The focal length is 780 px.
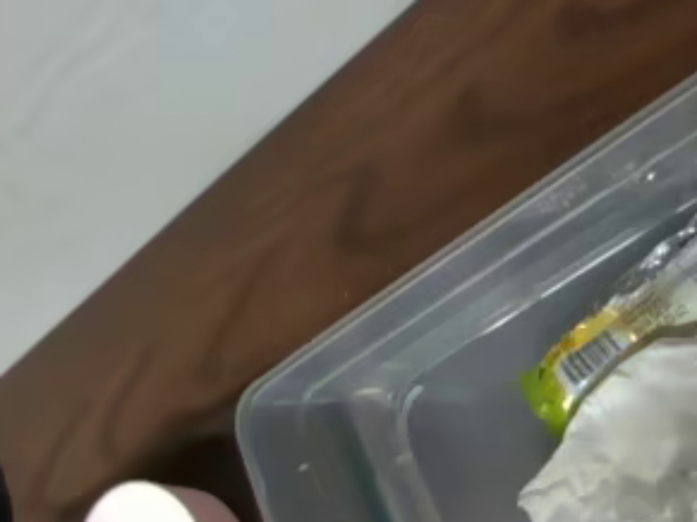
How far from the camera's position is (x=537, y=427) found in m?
0.364

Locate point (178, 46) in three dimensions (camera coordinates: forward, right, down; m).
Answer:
(0.390, -0.085, -0.108)

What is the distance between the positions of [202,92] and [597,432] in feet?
0.881

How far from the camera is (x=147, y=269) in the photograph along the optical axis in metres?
0.538

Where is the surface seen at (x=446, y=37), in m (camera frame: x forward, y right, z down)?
(0.413, 0.053, -0.121)

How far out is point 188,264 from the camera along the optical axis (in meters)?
0.515

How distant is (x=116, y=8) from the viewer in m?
0.354

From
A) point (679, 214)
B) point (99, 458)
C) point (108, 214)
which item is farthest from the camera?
point (99, 458)

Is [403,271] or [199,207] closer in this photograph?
[403,271]

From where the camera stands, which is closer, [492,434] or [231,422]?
[492,434]

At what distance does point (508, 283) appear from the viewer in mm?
347

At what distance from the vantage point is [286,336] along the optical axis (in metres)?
0.460

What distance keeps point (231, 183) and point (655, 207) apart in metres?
0.270

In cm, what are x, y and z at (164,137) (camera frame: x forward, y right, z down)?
(44.9, -10.5, -7.1)

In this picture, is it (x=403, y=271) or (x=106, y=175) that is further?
(x=106, y=175)

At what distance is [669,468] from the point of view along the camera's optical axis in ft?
0.988

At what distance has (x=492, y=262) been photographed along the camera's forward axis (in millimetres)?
308

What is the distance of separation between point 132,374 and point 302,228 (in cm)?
17.1

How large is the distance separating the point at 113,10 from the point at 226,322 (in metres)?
0.206

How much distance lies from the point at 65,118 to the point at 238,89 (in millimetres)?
93

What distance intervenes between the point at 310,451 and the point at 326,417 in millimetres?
27

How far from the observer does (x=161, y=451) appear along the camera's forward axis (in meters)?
0.511

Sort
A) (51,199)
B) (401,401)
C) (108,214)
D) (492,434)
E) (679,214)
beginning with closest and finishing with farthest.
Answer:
(679,214) → (492,434) → (401,401) → (51,199) → (108,214)
